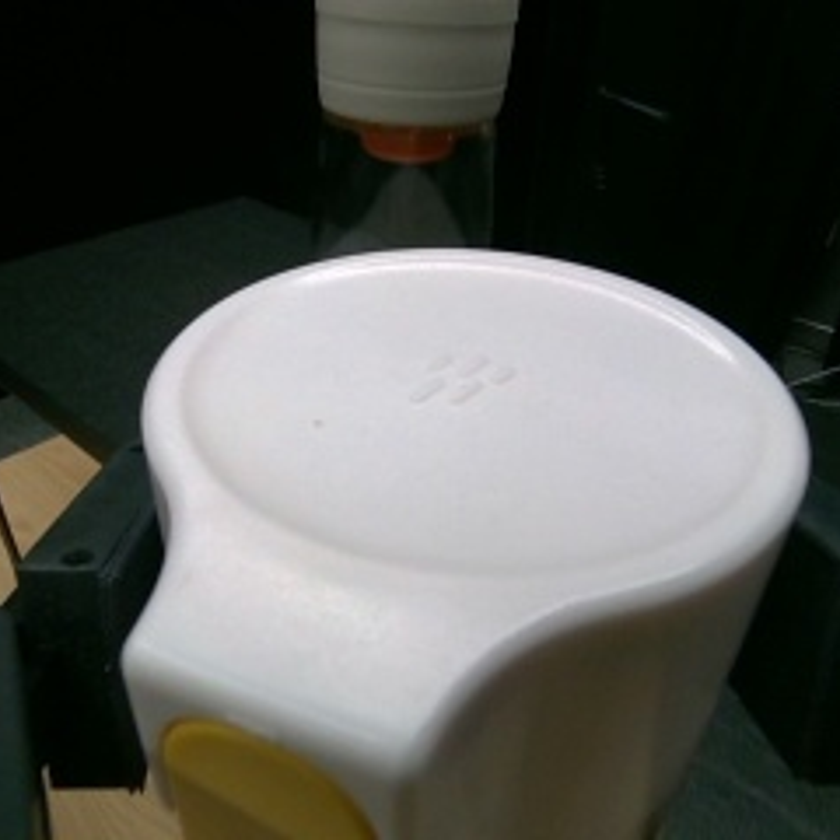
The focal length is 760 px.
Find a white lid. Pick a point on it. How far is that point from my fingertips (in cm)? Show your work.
Where the fingertips would meet: pixel (426, 463), depth ≈ 11.2 cm
White lid: pixel (411, 54), depth ≈ 20.3 cm
Forward = object depth − fingertip depth = 20.3 − 11.2 = 9.1 cm
Right of the fingertips ≈ 0.3 cm
Down from the fingertips ≈ -10.4 cm
Straight-line distance = √(forward² + right² + down²) = √(9.1² + 0.3² + (-10.4)²) = 13.8 cm
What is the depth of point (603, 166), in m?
1.640
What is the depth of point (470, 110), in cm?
21.2
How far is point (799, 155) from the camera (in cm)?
184.8
